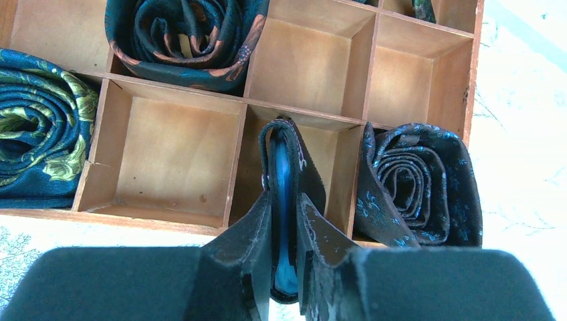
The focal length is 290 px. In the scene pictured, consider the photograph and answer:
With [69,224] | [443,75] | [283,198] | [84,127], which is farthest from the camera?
[443,75]

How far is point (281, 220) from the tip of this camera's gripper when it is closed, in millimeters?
18

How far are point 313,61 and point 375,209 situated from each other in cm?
13.6

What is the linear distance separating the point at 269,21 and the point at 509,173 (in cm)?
27.3

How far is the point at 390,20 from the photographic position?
213mm

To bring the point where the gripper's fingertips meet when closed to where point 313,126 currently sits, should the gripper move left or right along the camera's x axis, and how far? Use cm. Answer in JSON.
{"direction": "right", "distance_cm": 2.2}

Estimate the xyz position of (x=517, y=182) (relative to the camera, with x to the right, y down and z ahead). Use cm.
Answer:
(23.2, 1.9, 28.8)

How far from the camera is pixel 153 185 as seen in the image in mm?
215

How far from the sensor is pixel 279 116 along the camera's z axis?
0.677 ft

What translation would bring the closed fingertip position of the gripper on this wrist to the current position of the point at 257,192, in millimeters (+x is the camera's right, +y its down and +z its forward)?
(-22, 5, 82)

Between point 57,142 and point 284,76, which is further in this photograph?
point 284,76

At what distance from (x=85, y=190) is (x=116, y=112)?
0.05 m

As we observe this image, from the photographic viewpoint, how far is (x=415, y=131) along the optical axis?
0.19 meters

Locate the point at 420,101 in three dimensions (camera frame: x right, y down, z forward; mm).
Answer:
(122, -56, 262)

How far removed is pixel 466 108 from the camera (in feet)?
0.72

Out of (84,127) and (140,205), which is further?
(140,205)

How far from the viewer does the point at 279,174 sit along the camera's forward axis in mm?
139

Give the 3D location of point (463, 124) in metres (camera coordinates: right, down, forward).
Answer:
(0.136, -0.031, 0.221)

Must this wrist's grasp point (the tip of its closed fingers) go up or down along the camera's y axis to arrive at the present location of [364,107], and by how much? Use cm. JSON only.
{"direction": "up", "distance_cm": 5.8}

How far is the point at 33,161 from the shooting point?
0.533 feet

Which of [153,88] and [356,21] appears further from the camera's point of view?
[356,21]

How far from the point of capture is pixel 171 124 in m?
0.22

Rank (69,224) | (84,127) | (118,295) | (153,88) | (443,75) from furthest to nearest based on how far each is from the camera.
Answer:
1. (443,75)
2. (69,224)
3. (153,88)
4. (84,127)
5. (118,295)

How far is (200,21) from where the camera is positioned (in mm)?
184

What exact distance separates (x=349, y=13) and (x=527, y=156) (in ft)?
0.78

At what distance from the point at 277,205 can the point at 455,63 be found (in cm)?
20.6

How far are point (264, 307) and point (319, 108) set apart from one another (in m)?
0.18
